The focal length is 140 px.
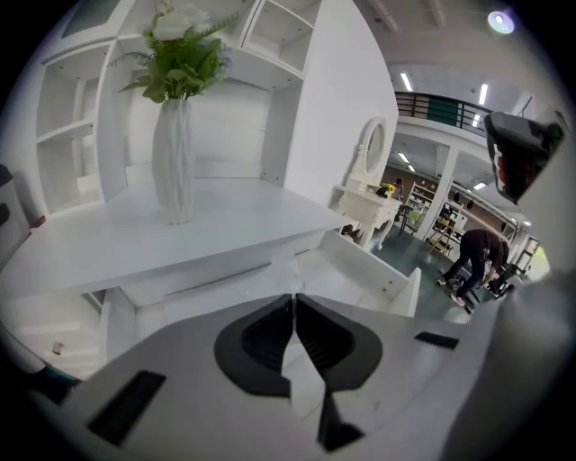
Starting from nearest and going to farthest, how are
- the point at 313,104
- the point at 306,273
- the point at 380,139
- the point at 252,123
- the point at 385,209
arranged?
the point at 306,273 → the point at 252,123 → the point at 313,104 → the point at 385,209 → the point at 380,139

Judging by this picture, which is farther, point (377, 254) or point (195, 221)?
point (377, 254)

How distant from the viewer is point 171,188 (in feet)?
0.557

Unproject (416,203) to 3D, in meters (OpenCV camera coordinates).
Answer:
(4.745, -0.984, 4.050)

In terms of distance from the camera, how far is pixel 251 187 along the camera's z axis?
1.759 feet

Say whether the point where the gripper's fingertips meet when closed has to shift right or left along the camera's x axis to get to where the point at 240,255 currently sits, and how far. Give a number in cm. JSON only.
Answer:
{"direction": "left", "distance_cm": 8.5}

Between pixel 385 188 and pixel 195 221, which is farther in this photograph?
pixel 385 188

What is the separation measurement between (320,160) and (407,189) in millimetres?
5779

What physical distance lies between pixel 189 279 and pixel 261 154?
2.399ft

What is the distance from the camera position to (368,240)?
1.102m

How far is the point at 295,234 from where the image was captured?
0.872ft

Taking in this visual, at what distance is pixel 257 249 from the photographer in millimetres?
216

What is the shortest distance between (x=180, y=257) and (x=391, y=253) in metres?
2.592

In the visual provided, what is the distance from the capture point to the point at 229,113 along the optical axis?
504 mm

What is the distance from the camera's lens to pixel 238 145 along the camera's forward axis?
616 mm

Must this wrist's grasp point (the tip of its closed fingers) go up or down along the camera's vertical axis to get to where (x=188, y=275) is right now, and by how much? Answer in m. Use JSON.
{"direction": "down", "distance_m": 0.029}

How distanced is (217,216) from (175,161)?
13.4cm

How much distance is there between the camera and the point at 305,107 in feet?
2.175

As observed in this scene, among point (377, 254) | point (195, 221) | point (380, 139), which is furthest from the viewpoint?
point (377, 254)

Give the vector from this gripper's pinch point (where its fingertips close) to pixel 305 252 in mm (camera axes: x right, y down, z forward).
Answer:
(36, 18, 308)

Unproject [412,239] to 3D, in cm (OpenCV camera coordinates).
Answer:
(330.4, 27.9, 297.9)

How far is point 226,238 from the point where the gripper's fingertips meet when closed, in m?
0.155

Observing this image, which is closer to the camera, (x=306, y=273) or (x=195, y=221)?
(x=195, y=221)

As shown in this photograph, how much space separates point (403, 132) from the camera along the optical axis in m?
2.586

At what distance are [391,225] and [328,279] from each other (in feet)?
6.013

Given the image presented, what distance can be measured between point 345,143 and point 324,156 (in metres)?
0.290

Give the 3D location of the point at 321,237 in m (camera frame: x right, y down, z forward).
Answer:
(0.102, 0.025, 0.449)
